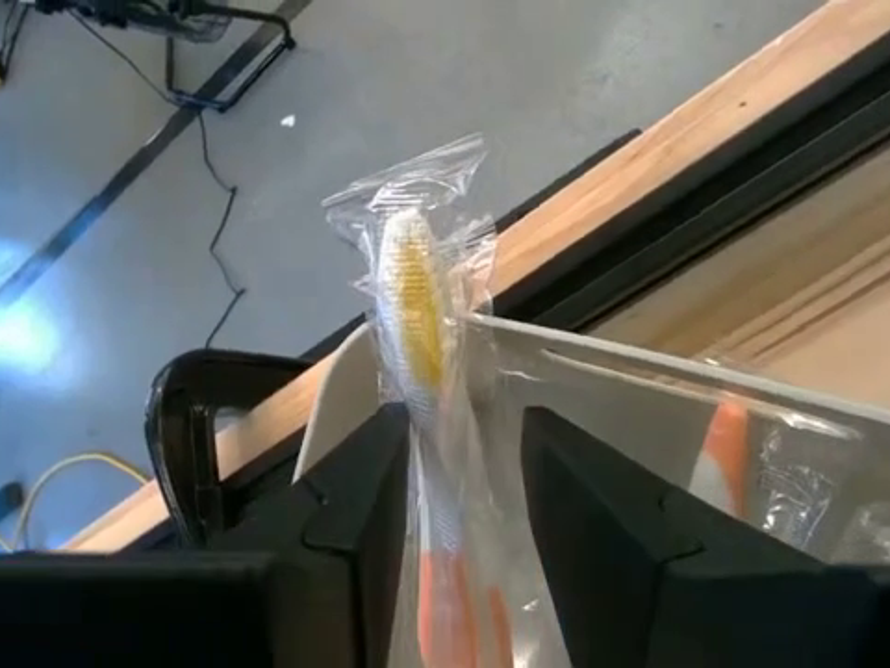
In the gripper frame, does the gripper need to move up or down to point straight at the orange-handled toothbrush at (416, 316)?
Up
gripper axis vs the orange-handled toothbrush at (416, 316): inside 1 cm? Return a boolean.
False
